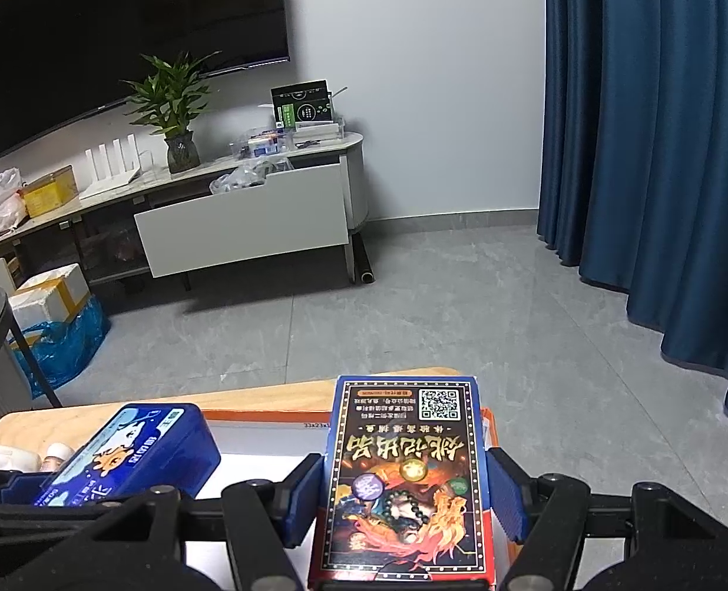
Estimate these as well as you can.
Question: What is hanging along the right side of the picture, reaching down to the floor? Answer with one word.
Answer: Curtain

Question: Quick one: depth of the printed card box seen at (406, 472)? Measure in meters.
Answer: Its depth is about 0.13 metres.

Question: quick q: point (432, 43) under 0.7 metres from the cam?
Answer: no

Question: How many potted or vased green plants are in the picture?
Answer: There is one green plant.

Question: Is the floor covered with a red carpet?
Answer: No, the floor is bare grey tile.

